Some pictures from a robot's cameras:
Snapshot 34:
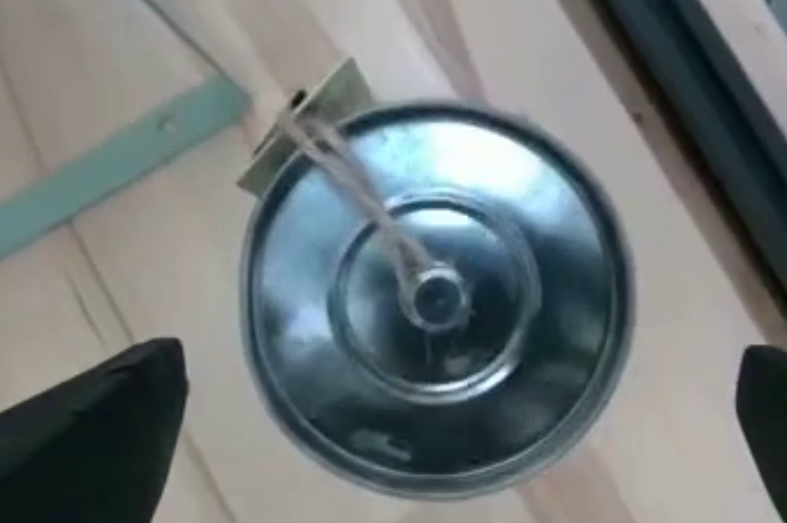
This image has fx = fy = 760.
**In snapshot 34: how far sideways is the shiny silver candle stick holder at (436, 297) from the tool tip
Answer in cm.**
0.3 centimeters left

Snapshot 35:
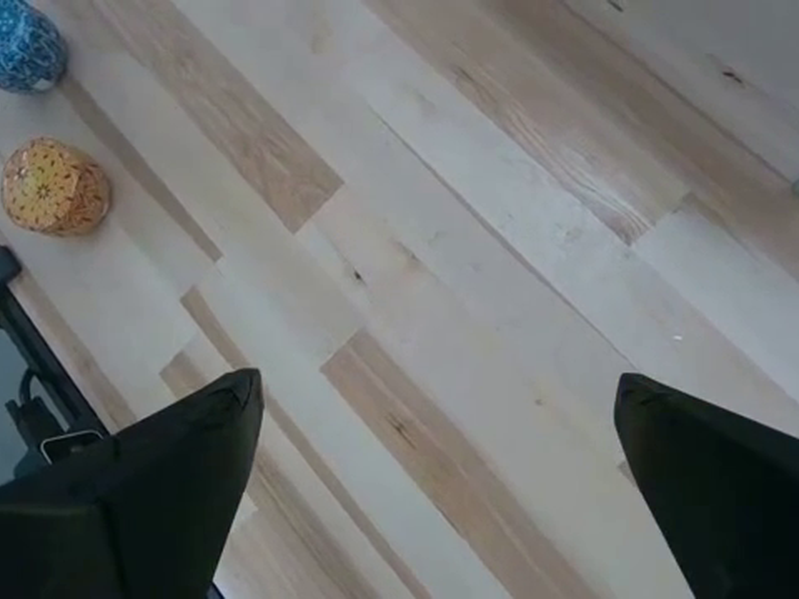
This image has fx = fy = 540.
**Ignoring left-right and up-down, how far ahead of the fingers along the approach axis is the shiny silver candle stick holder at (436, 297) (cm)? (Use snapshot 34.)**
around 2.8 centimeters

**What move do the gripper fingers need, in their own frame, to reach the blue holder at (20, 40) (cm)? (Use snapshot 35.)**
26.6 centimeters left / 9.5 centimeters up / 31.1 centimeters forward

